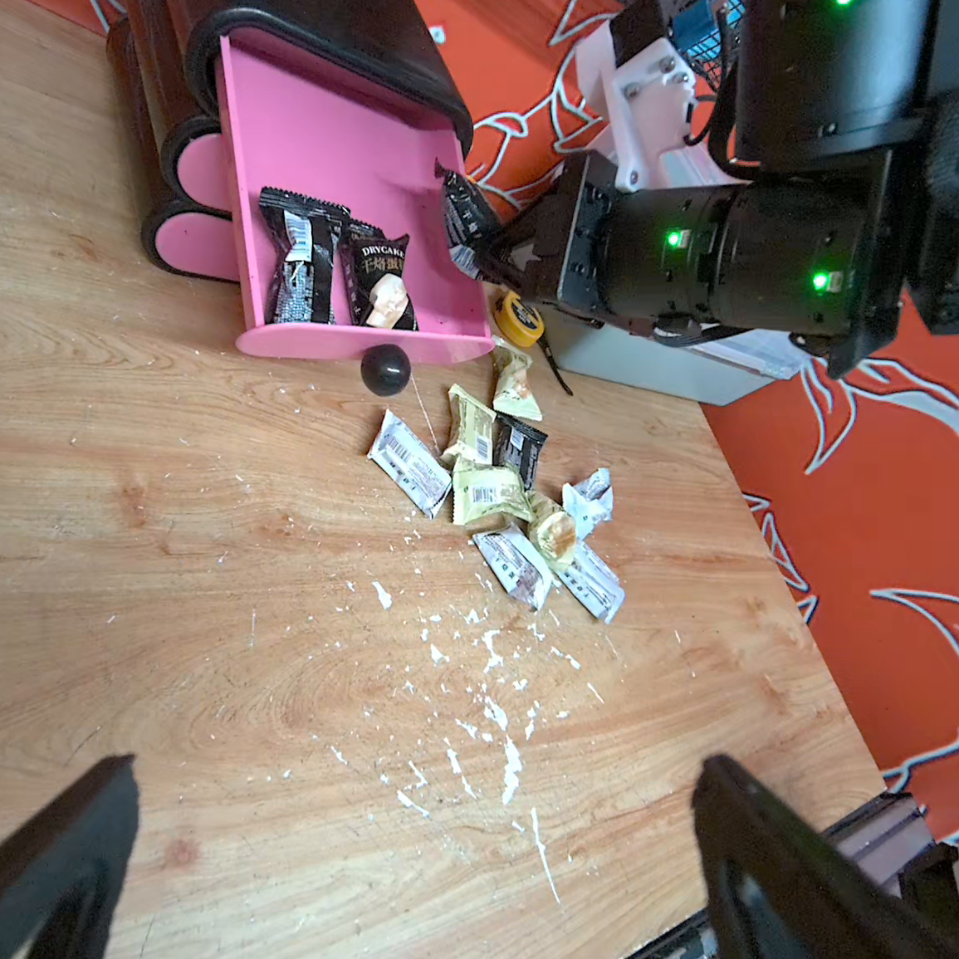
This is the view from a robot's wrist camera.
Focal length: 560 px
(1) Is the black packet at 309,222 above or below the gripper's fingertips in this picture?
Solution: In the picture, the black packet at 309,222 is above the gripper's fingertips.
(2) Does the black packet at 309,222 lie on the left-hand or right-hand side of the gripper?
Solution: I'd say left.
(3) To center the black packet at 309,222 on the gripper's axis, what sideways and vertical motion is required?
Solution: The gripper should go 2.2 in to the left and 2.4 in up.
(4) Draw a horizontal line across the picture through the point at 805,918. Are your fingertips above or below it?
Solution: The fingertips appear above the point at 805,918 in the picture.
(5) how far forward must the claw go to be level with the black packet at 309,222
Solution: Approximately 10.8 in.
